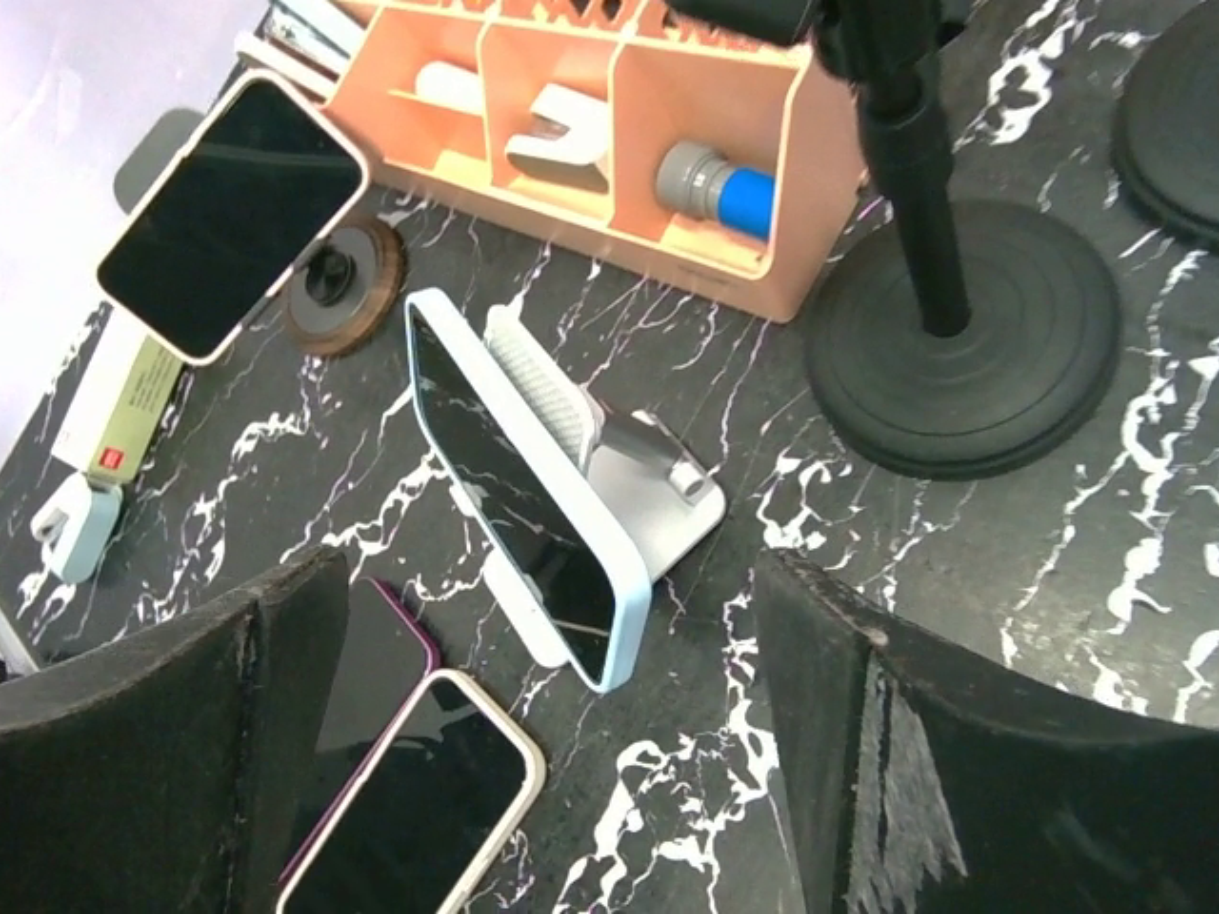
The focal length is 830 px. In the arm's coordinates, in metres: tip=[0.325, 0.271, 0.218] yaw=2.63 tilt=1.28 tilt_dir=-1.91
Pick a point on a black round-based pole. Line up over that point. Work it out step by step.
Black round-based pole: pixel (962, 353)
Where the gripper would land: (819, 674)
Offset right in the image ≈ 0.070 m
Offset up in the image ≈ 0.109 m
Image right, in the arm's axes = (cos(yaw), sin(yaw)) = (cos(2.63), sin(2.63)) = (-0.872, 0.490)
Image up, in the arm's axes = (-sin(yaw), cos(yaw)) = (-0.490, -0.872)
Move = offset right * image right + offset up * image up = 0.070 * (-0.872, 0.490) + 0.109 * (-0.490, -0.872) = (-0.114, -0.061) m
Goal = tip + move = (0.325, 0.271) + (-0.114, -0.061) = (0.211, 0.210) m
Length of the move = sqrt((-0.114)^2 + (-0.061)^2) = 0.129 m
Already lined up (within 0.02 m)? 0.129 >= 0.02, so no
